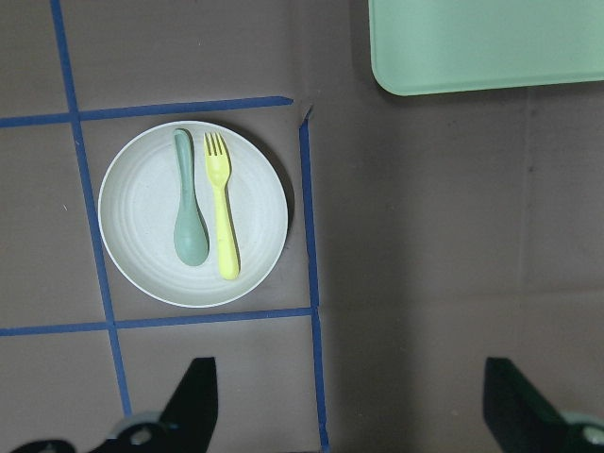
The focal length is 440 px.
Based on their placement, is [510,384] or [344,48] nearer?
[510,384]

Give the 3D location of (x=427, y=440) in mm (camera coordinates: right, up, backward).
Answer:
(155, -274, -555)

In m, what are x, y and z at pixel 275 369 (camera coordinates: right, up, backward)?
(-0.038, -0.175, -0.530)

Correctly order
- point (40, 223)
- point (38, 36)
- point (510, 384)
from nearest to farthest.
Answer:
1. point (510, 384)
2. point (38, 36)
3. point (40, 223)

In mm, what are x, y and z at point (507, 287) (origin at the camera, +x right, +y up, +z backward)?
(234, -72, -508)

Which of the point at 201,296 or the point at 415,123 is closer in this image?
the point at 415,123

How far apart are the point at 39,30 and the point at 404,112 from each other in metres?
0.383

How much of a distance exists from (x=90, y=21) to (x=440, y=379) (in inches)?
21.96

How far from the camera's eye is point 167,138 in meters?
0.457

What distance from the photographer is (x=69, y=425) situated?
1.784 feet

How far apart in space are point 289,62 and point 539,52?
0.846 ft

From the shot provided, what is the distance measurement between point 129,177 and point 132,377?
0.805 ft

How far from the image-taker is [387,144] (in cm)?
47.0

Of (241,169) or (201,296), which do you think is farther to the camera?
(201,296)

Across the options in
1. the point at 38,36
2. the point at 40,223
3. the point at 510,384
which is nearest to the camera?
the point at 510,384

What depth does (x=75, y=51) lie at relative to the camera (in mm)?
444

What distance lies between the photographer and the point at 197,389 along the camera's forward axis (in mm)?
126

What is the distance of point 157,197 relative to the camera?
18.91 inches

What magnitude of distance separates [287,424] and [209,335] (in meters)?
0.152

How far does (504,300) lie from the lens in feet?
1.679

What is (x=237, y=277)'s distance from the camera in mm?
500

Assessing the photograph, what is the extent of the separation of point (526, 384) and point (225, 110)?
0.403m

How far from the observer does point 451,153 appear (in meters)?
0.472
